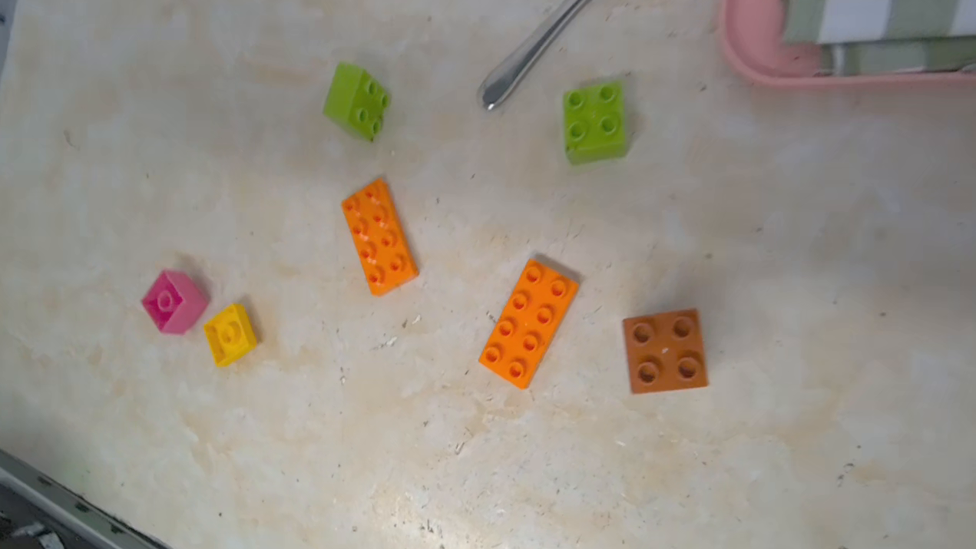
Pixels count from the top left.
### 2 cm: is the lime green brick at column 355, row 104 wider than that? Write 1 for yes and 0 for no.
1

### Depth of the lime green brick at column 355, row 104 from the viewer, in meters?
0.315 m

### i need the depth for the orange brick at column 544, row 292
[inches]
11.4 in

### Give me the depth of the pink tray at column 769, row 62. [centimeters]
26.1 cm

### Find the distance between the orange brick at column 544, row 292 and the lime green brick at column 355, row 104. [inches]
6.2 in

